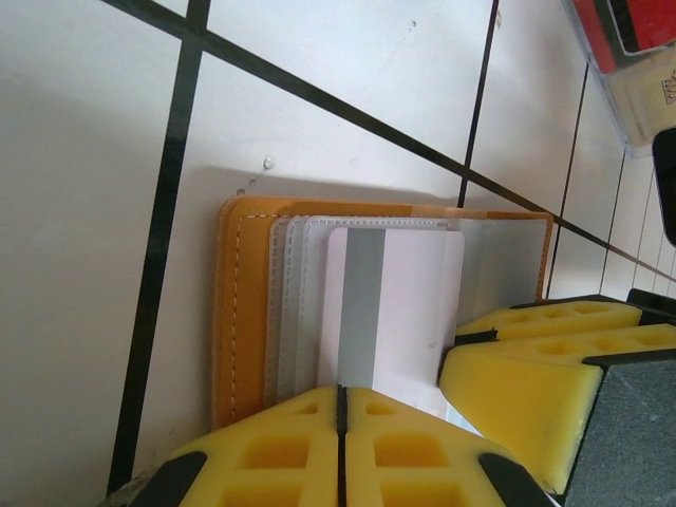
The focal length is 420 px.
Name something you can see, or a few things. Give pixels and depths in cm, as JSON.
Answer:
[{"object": "card", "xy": [407, 306], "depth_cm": 10.9}]

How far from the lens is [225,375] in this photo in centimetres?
8.2

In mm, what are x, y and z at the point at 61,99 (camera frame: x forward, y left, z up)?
(62, 41, 23)

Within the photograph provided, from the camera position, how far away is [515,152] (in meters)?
0.168

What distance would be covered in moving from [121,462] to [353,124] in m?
0.087

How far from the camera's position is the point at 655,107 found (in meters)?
0.246

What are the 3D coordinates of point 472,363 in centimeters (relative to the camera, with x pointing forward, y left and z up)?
(11.6, -3.8, -3.0)

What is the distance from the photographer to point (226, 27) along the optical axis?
0.256ft

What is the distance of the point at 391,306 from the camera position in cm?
10.4

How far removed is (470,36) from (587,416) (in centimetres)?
11.6

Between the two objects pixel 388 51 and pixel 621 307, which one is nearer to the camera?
pixel 388 51

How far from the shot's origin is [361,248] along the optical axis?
0.307ft

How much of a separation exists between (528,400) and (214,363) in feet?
0.250

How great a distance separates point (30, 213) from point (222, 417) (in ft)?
0.163

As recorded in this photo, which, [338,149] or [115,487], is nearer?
[115,487]

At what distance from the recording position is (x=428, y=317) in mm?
117

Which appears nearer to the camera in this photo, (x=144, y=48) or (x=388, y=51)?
(x=144, y=48)

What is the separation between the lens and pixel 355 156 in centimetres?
10.6
